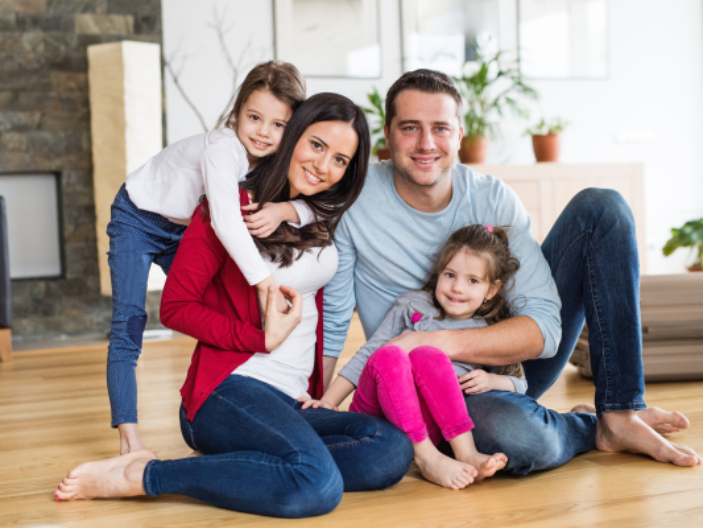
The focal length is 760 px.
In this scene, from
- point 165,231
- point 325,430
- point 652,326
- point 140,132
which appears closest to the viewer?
point 325,430

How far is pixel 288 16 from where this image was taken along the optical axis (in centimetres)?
474

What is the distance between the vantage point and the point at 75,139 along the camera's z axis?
4232 millimetres

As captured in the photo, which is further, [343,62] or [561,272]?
[343,62]

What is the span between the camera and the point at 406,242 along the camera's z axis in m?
1.88

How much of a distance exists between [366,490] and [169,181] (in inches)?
35.5

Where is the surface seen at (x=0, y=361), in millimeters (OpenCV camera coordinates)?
(-1693, 468, 3659)

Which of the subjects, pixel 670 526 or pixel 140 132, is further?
pixel 140 132

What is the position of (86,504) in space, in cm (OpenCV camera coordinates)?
(-55, 50, 156)

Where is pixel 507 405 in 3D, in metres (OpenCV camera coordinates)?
(0.34, 0.31, 1.64)

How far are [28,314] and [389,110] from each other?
3056 mm

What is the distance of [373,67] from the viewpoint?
496 cm

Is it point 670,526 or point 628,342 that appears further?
point 628,342

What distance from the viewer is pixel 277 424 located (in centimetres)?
150

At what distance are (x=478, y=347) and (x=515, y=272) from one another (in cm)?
22

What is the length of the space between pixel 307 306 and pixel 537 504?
661 millimetres

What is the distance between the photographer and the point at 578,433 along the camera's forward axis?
1.78 metres

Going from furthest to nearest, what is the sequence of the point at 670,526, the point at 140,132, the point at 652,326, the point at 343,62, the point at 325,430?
1. the point at 343,62
2. the point at 140,132
3. the point at 652,326
4. the point at 325,430
5. the point at 670,526

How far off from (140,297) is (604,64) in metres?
4.52

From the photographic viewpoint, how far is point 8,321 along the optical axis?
11.8ft

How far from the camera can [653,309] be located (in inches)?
101

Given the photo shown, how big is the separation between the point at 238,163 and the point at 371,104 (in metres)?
3.32

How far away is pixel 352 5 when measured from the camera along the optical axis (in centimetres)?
487
